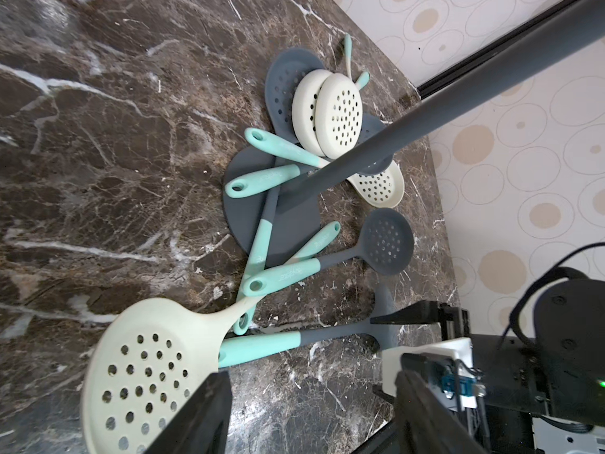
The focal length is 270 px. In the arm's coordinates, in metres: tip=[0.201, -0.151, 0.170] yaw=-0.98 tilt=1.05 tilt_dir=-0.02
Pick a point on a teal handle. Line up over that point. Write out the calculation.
Teal handle: at (283, 275)
Where the gripper would land: (167, 354)
Offset right in the image ≈ 0.092 m
Offset up in the image ≈ 0.061 m
Image right, in the arm's axes = (cos(yaw), sin(yaw)) = (cos(-0.98), sin(-0.98)) = (0.557, -0.830)
Image up, in the arm's axes = (-sin(yaw), cos(yaw)) = (0.830, 0.557)
Move = offset right · image right + offset up · image up = 0.092 · (0.557, -0.830) + 0.061 · (0.830, 0.557) = (0.102, -0.042) m
New position = tip + move = (0.201, -0.151) + (0.102, -0.042) = (0.303, -0.193) m
Distance to move = √(0.102² + (-0.042)²) = 0.110 m
Lined up before the move (within 0.02 m)? 0.110 ≥ 0.02, so no
